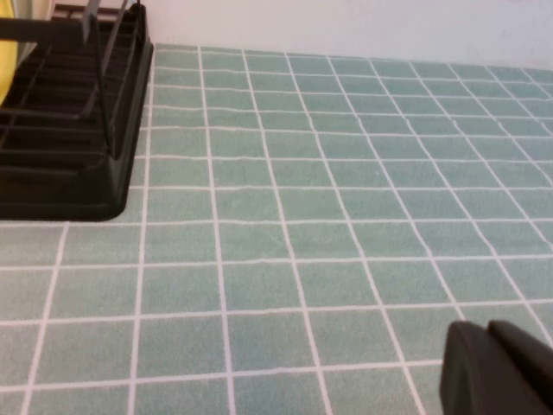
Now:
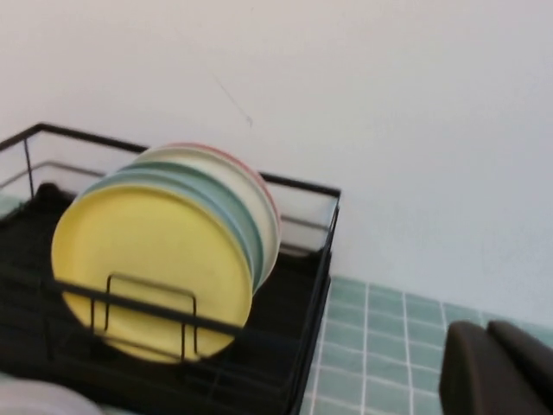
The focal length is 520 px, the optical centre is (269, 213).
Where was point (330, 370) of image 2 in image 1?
[164, 129]
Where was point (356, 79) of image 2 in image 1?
out of view
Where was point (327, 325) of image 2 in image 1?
[154, 90]
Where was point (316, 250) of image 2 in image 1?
[127, 7]
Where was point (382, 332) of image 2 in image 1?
[222, 87]
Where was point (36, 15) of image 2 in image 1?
out of view
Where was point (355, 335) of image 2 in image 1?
[191, 94]
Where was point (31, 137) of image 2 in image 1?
out of view
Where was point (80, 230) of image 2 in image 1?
out of view
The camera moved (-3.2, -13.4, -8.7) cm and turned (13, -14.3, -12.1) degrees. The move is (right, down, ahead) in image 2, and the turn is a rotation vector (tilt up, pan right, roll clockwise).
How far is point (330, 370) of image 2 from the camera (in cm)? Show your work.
In image 1: (164, 129)
Lens distortion: small
Corrected for the turn = (164, 129) rotated by (-13, 14.3, 12.1) degrees = (302, 242)
Disparity in y = 242 - 370 = -128 px
Pixels from centre = 242 - 213 = 29 px
Depth = (focal length * move down - pixels from centre * move ahead) / disparity = (520 * (-13.4) - 29 * (-8.7)) / (-128) = (-6968 - (-252.3)) / (-128) = -6715.7 / (-128) = 52.5 cm
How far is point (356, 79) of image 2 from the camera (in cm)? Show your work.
In image 1: out of view, so can't triangulate
Depth: about 53.6 cm
